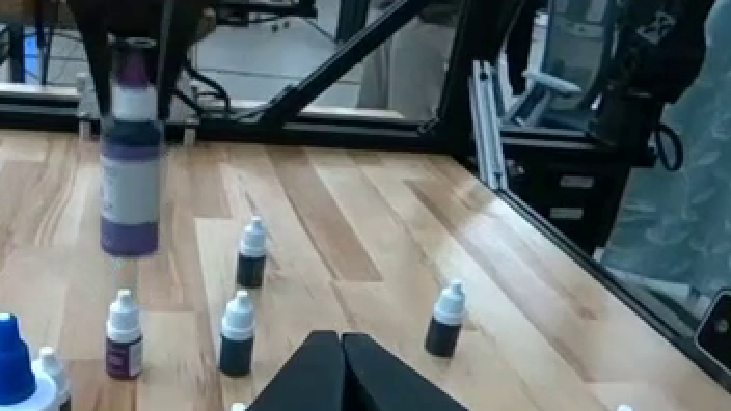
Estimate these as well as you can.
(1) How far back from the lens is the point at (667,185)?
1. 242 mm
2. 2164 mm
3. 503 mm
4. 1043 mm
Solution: 2
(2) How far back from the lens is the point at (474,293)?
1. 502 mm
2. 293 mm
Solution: 1
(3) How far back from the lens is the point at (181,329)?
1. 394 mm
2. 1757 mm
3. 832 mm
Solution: 1
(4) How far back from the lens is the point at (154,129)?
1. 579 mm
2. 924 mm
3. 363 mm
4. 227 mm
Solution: 3
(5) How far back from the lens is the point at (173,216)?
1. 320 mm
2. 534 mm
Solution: 2
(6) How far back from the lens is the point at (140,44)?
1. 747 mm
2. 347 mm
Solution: 2
